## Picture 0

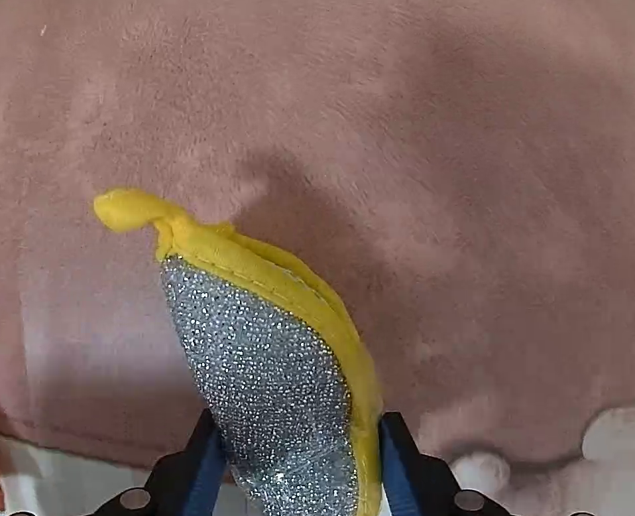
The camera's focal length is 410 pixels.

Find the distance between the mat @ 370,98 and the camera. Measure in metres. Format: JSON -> {"estimate_m": 0.132}
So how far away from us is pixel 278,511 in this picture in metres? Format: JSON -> {"estimate_m": 0.103}
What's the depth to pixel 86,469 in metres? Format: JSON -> {"estimate_m": 0.136}
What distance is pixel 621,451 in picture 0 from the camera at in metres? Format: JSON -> {"estimate_m": 0.128}
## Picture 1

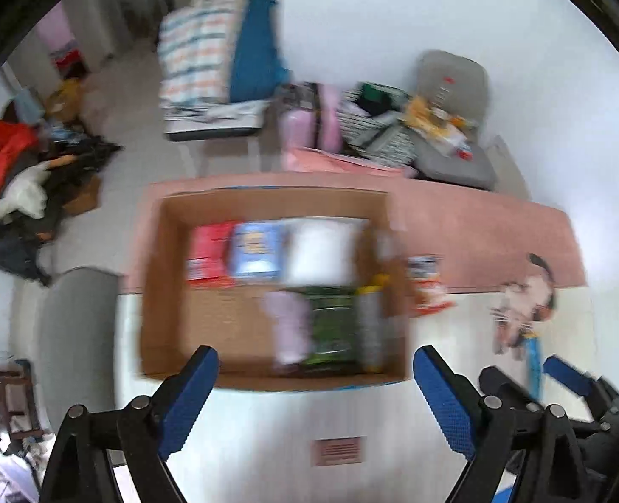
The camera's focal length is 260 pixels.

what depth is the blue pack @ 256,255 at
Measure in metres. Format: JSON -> {"estimate_m": 0.387}
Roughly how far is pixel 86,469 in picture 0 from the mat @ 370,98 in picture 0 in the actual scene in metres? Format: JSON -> {"estimate_m": 0.184}
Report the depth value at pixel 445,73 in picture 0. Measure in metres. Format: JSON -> {"estimate_m": 0.131}
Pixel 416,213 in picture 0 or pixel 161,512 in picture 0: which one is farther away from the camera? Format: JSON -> {"estimate": "pixel 416,213 in picture 0"}
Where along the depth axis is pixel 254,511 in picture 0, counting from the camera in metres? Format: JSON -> {"estimate_m": 0.134}
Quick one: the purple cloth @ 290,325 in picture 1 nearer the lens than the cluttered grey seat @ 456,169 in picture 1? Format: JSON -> {"estimate": true}
